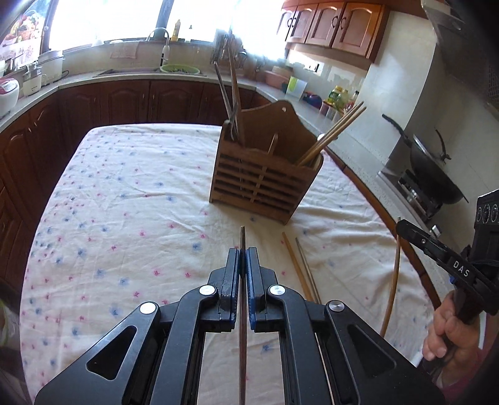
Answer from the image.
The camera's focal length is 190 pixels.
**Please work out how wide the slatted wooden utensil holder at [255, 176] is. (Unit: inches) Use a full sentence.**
The real-world width of the slatted wooden utensil holder at [255, 176] is close to 6 in.

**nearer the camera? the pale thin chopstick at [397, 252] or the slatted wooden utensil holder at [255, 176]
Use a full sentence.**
Depth-wise, of the pale thin chopstick at [397, 252] and the slatted wooden utensil holder at [255, 176], the nearer is the pale thin chopstick.

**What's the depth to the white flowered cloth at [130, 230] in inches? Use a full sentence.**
The camera is separated from the white flowered cloth at [130, 230] by 9 in.

